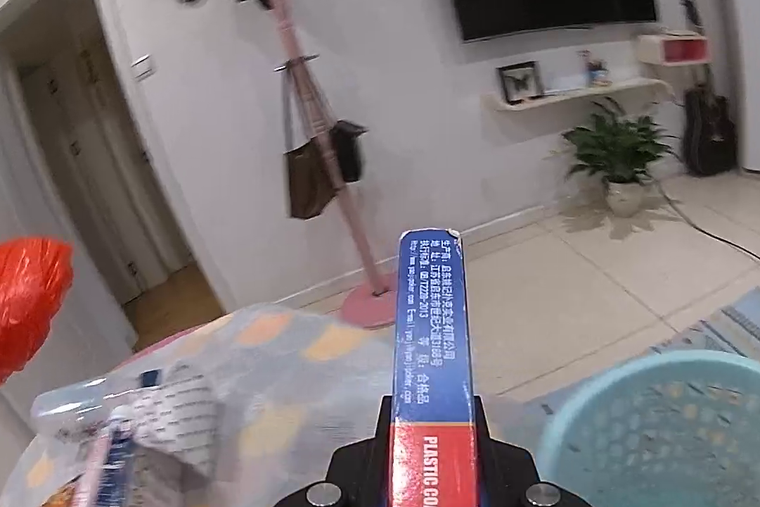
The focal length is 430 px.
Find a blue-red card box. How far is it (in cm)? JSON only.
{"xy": [432, 385], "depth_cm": 10.2}
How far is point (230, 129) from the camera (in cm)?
146.3
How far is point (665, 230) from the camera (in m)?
1.688
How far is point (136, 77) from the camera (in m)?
1.227
